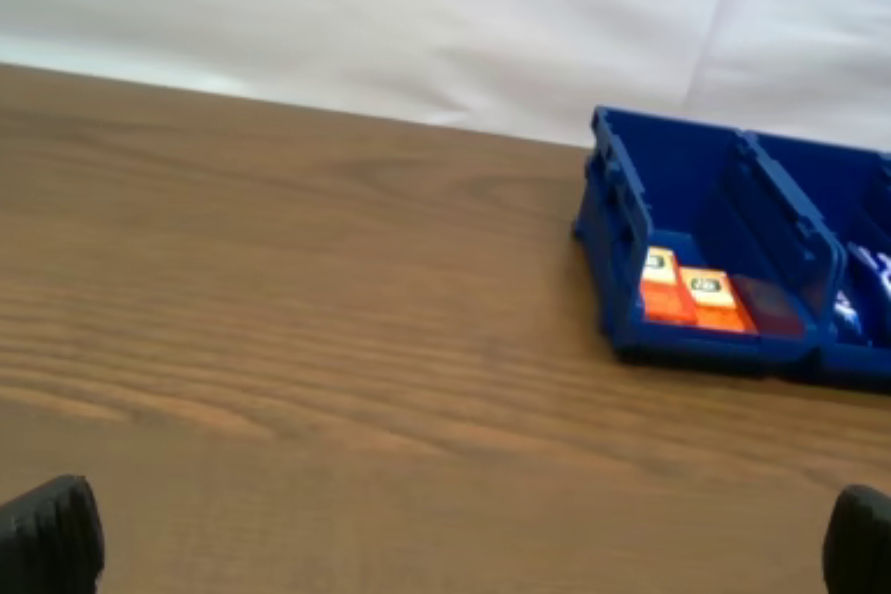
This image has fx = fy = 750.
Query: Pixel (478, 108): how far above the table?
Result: Around 0.025 m
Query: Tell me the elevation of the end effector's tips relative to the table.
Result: Around 0.164 m
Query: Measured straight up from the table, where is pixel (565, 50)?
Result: Around 0.083 m
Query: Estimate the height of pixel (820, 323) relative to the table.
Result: Around 0.049 m
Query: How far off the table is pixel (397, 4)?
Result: Around 0.096 m
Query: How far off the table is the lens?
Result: Around 0.245 m
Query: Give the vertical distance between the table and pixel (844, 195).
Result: Around 0.054 m
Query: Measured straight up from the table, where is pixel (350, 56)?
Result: Around 0.051 m
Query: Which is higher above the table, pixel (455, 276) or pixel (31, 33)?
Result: Pixel (31, 33)
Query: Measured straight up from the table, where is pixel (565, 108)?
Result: Around 0.037 m
